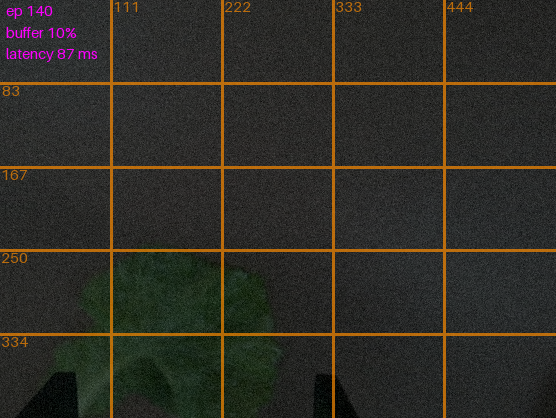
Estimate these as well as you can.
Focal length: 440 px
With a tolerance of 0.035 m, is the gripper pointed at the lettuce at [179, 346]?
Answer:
yep
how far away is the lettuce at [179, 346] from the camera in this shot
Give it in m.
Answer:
0.271
